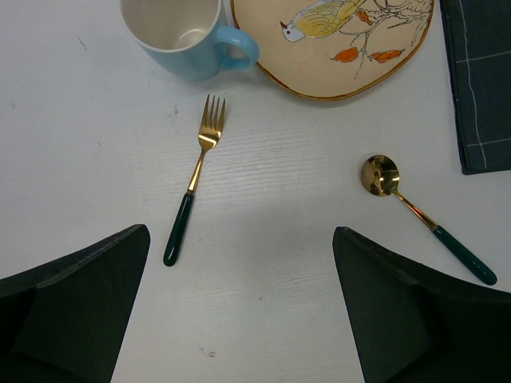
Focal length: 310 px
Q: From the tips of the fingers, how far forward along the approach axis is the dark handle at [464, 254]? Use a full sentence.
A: The approach-axis offset between the TCP and the dark handle at [464, 254] is 3.0 inches.
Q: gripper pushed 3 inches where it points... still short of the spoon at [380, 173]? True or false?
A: true
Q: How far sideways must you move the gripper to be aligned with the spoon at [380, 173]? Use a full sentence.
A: The left/right displacement of the spoon at [380, 173] relative to the tool tip is 5.3 inches to the right.
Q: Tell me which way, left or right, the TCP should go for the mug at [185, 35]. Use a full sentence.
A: For alignment with the mug at [185, 35], the direction of travel is left.
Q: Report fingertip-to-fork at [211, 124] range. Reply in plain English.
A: Straight-line range from the fingertips to the fork at [211, 124]: 8.5 inches.
